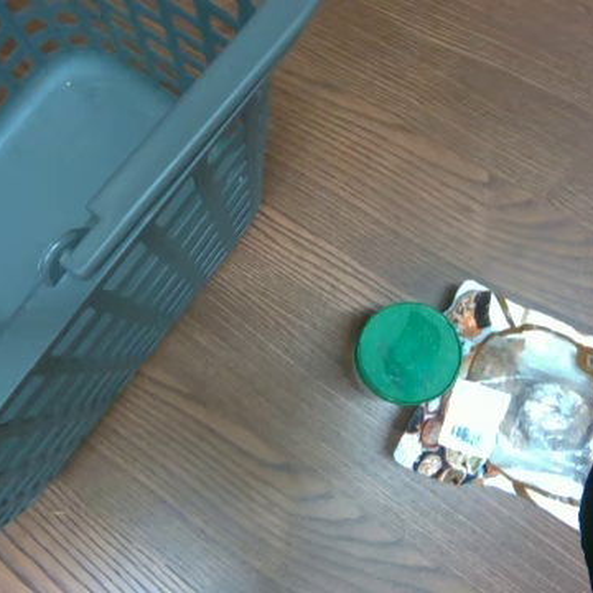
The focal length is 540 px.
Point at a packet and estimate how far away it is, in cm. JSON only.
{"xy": [564, 396], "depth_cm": 40.6}
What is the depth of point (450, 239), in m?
0.43
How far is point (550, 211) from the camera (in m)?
0.43
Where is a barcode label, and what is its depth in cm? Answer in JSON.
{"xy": [476, 402], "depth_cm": 41.0}
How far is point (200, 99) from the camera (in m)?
0.20
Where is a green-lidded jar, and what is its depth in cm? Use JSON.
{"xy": [407, 354], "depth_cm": 34.4}
